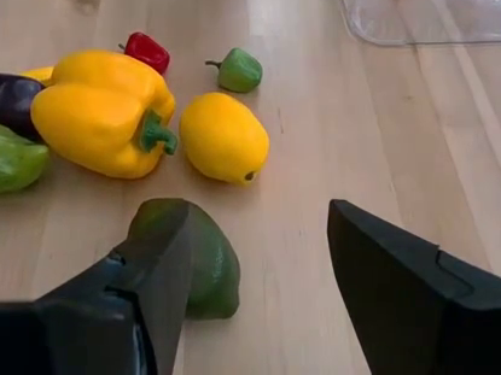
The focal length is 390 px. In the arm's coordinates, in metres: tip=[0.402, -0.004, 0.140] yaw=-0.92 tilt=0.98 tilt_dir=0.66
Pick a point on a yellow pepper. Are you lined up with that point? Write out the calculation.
Yellow pepper: pixel (103, 109)
Spot straight below the gripper: (240, 333)
Gap right in the picture ≈ -0.078 m
Gap up in the picture ≈ 0.106 m
Picture right, in the arm's axes = (cos(yaw), sin(yaw)) = (cos(-0.92), sin(-0.92)) = (0.606, -0.796)
Picture up, in the arm's axes = (-sin(yaw), cos(yaw)) = (0.796, 0.606)
Move = gap right × picture right + gap up × picture up = -0.078 × (0.606, -0.796) + 0.106 × (0.796, 0.606) = (0.037, 0.126) m
New position = tip + move = (0.402, -0.004) + (0.037, 0.126) = (0.439, 0.122) m
Length of the move = √(0.037² + 0.126²) = 0.131 m
Lined up (within 0.02 m)? 0.131 ≥ 0.02, so no
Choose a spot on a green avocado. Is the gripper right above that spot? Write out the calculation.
Green avocado: pixel (213, 302)
Spot straight below the gripper: (240, 333)
Gap right in the picture ≈ -0.015 m
Gap up in the picture ≈ 0.009 m
Picture right, in the arm's axes = (cos(yaw), sin(yaw)) = (cos(-0.92), sin(-0.92)) = (0.606, -0.796)
Picture up, in the arm's axes = (-sin(yaw), cos(yaw)) = (0.796, 0.606)
Move = gap right × picture right + gap up × picture up = -0.015 × (0.606, -0.796) + 0.009 × (0.796, 0.606) = (-0.002, 0.017) m
New position = tip + move = (0.402, -0.004) + (-0.002, 0.017) = (0.400, 0.013) m
Length of the move = √((-0.002)² + 0.017²) = 0.017 m
Lined up (within 0.02 m)? 0.017 < 0.02, so yes
